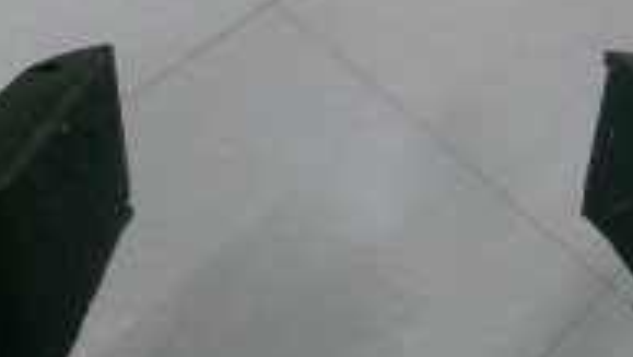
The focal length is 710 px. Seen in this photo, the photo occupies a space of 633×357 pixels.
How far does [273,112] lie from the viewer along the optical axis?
0.148 m

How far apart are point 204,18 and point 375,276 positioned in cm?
7.1

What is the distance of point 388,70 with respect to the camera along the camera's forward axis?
0.154 m

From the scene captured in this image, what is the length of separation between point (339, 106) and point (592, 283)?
6.0cm

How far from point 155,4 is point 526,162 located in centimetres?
8.9

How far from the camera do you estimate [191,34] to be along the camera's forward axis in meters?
0.158

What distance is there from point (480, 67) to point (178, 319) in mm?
82

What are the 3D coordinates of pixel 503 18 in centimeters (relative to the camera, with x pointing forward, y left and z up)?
(16.1, -4.2, 3.6)

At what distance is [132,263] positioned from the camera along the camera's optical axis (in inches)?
5.20

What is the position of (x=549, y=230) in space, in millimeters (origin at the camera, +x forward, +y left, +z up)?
(136, -44, -10)

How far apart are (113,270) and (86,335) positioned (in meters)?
0.013

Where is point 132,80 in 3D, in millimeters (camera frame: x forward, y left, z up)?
(152, 39, 21)

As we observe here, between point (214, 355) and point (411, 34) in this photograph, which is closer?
point (214, 355)

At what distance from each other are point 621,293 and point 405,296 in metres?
0.040

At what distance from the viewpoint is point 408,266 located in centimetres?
13.2

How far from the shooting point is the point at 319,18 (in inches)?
6.32

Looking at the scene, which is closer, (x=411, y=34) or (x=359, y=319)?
(x=359, y=319)

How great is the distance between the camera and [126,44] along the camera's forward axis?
0.157 meters

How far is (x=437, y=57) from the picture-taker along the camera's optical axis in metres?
0.155

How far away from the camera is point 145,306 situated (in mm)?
128
